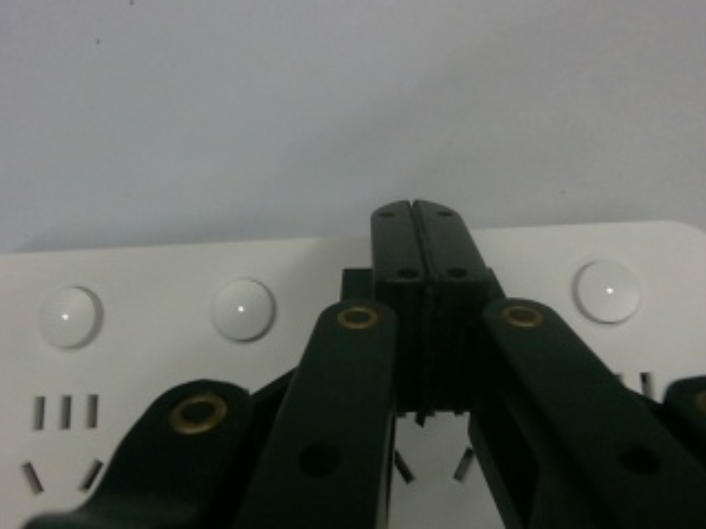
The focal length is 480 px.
Could you estimate how far the spot at 356,380 is from the camera (cm)? Round it. 6 centimeters.
Can you measure the spot at 605,133 to the spot at 662,45 (cm)? Round it. 4 centimeters.
How far is the spot at 334,223 to the spot at 16,131 (cm)? Round it. 11 centimeters.
What distance is the spot at 334,223 from the camera at (cm)? Round it. 15 centimeters.
